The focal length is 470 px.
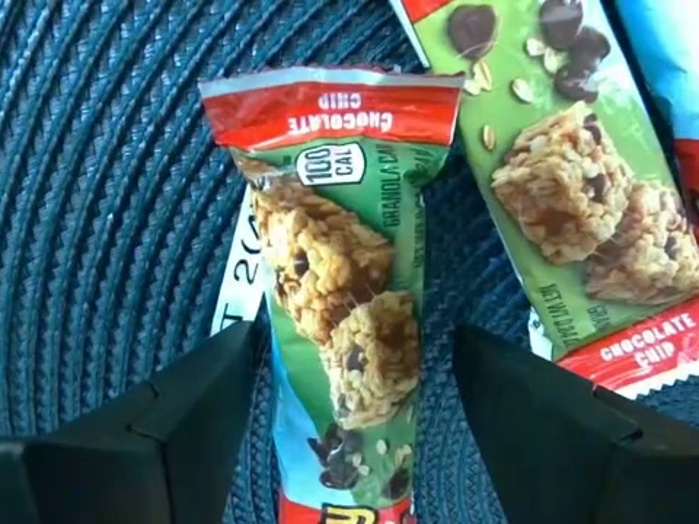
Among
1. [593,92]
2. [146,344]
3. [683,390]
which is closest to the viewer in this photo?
[593,92]

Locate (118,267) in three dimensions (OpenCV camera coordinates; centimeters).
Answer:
(-4.9, 0.1, 9.7)

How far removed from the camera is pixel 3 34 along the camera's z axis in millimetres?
81

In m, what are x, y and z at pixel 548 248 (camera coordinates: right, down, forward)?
(0.039, -0.003, 0.094)

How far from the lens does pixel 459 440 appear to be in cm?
12.4

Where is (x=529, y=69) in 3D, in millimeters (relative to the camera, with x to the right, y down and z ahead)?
(30, -32, 80)

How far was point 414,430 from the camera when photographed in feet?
0.346

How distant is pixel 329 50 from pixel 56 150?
5.7 centimetres

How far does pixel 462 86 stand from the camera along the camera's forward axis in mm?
81

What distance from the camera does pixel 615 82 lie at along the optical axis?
0.082m

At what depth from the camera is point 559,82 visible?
81 mm

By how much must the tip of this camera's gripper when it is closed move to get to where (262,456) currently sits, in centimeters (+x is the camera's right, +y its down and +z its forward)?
(-2.5, 3.0, 0.9)

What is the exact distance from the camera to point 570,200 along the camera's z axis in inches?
3.46

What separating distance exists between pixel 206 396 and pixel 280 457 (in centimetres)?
4.1

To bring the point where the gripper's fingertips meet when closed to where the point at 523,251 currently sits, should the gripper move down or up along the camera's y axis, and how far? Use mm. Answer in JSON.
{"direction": "up", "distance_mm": 22}

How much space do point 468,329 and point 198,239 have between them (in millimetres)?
61

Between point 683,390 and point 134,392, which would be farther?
point 683,390

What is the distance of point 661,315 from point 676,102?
44mm

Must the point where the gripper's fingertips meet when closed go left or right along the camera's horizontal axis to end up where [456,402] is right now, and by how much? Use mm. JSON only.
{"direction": "right", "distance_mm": 24}

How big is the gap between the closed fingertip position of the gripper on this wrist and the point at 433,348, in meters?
0.017

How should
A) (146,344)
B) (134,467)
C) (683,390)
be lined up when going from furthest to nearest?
(683,390) → (146,344) → (134,467)

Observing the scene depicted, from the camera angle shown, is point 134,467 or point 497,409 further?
point 497,409

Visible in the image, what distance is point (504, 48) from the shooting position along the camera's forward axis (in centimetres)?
7.9

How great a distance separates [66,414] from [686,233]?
14.1 cm

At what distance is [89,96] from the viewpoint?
8.6 centimetres

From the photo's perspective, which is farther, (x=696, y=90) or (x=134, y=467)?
(x=696, y=90)

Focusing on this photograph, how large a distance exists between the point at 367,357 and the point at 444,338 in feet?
0.093
